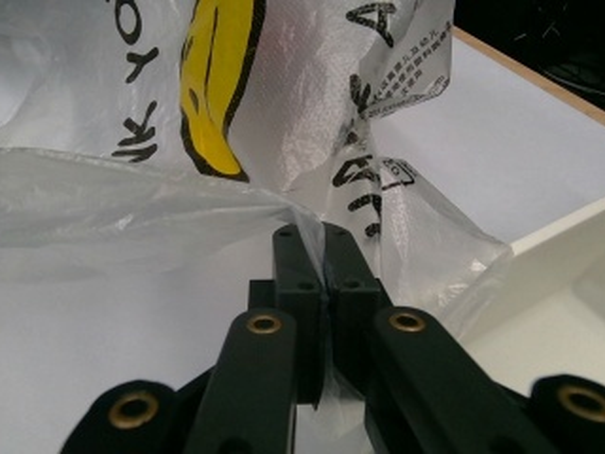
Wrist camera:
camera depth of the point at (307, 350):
79 millimetres
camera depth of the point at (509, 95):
346 millimetres
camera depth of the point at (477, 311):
126 millimetres
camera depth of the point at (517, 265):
146 millimetres
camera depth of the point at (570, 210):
271 millimetres
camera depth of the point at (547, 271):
182 millimetres
